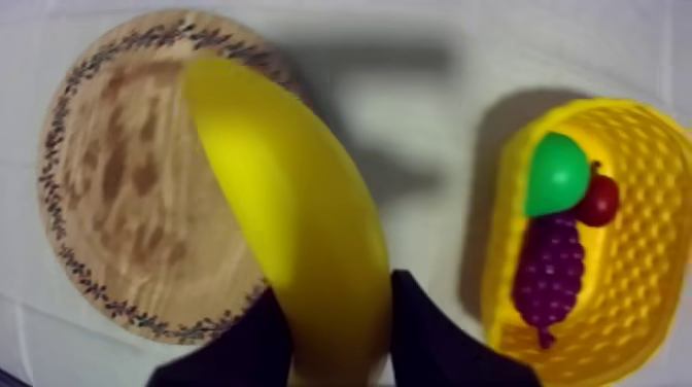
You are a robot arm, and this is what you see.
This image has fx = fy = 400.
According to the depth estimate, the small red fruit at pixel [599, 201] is 292 mm from the camera.
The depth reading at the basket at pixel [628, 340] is 279 mm.
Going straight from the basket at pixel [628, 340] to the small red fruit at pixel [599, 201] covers 131 mm.
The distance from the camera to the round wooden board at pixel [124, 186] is 327 mm.
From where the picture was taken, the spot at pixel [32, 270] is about 342 mm away.
